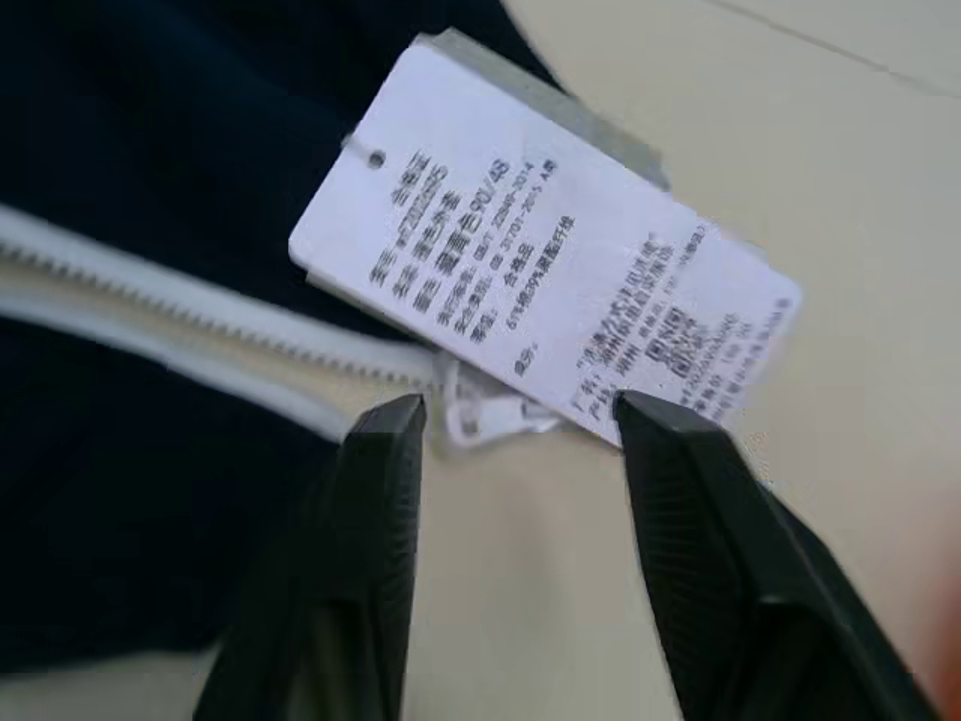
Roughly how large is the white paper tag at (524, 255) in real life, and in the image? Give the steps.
True size ≈ 11.3 cm
Edge pixels: (348, 146), (742, 390)
Size in pixels = √((742 - 348)² + (390 - 146)²) = 463 px
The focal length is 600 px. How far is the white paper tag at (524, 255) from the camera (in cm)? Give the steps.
Distance from the camera = focal length · true size / size in pixels = 600 · 11.3 / 463 = 14.6 cm
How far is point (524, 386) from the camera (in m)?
0.14
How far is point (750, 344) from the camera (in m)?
0.15
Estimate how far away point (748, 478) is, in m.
0.07
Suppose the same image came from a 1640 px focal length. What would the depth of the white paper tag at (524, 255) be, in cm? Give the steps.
Distance from the camera = focal length · true size / size in pixels = 1640 · 11.3 / 463 = 40.0 cm
